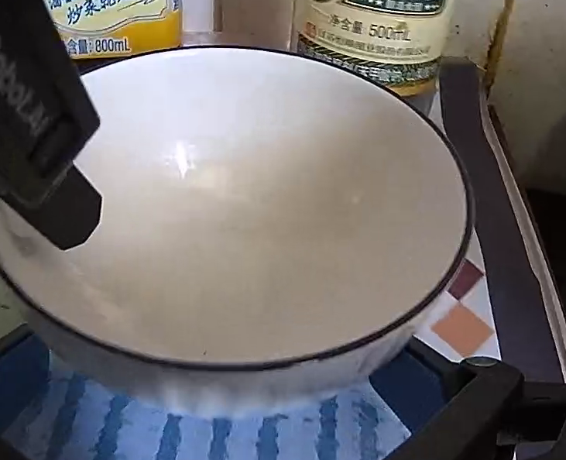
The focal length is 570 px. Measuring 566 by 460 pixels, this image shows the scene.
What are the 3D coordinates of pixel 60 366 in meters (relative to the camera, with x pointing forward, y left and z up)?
(0.150, 0.062, -0.039)

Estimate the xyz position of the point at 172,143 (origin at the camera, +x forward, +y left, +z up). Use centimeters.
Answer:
(15.6, 3.1, 2.4)

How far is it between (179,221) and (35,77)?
0.076 meters

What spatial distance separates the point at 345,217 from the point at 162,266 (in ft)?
0.155

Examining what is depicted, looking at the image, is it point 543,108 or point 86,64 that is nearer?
point 86,64

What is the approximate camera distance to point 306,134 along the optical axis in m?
0.155

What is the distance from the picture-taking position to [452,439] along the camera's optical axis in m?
0.071

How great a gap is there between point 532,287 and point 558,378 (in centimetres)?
3.8

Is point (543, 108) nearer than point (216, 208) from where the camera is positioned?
No

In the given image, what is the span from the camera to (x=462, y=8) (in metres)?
0.263

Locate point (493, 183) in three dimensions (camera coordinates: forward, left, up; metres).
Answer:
(0.234, -0.091, 0.019)

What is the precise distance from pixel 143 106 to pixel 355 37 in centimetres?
8.7

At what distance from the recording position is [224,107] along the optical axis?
6.19 inches

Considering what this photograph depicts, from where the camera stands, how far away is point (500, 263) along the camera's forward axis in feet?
0.655

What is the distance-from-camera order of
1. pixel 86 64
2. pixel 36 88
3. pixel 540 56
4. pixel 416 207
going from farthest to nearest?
pixel 540 56 → pixel 86 64 → pixel 416 207 → pixel 36 88

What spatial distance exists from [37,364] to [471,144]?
0.686ft

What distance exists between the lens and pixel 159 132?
0.505 feet

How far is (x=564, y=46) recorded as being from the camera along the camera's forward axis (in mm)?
269

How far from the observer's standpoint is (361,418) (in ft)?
0.494

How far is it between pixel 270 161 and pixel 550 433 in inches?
4.00

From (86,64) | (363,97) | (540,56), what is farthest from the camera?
(540,56)

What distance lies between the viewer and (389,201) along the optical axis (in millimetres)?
136
